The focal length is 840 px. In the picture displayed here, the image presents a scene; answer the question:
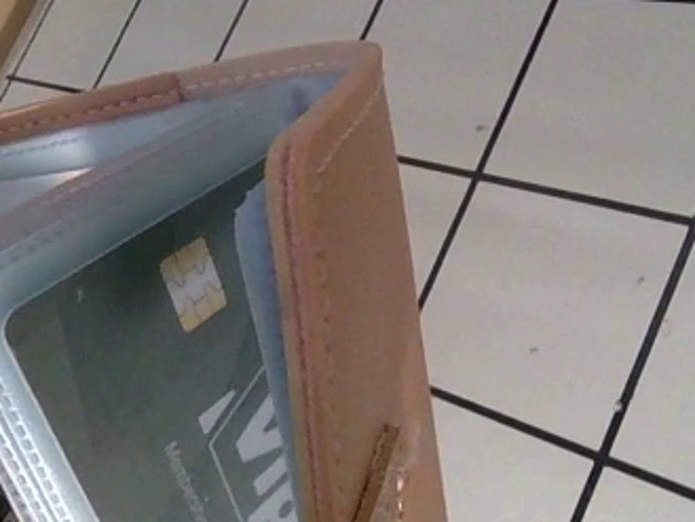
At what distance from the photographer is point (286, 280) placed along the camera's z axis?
7.6 centimetres

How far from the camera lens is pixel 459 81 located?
0.416 m

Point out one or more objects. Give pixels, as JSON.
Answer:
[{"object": "card holder", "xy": [355, 320]}, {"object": "dark card", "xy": [155, 404]}]

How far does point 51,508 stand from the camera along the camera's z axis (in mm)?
108

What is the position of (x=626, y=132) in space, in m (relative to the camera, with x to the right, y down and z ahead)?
(0.119, -0.055, 0.363)

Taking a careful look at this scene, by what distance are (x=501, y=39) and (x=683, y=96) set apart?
95 millimetres

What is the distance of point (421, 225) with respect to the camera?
39.5cm

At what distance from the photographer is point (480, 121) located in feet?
1.316

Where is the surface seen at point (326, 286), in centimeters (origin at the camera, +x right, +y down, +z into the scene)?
(-0.2, 0.3, 8.2)

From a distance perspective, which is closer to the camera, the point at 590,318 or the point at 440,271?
the point at 590,318

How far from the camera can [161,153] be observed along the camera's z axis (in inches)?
4.63

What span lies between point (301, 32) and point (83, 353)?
401 mm

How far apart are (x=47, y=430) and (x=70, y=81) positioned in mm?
519

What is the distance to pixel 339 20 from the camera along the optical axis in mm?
474

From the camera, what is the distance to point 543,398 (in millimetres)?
335

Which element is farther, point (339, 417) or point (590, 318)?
point (590, 318)

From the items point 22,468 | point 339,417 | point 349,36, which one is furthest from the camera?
point 349,36

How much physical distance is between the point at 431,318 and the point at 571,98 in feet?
0.384
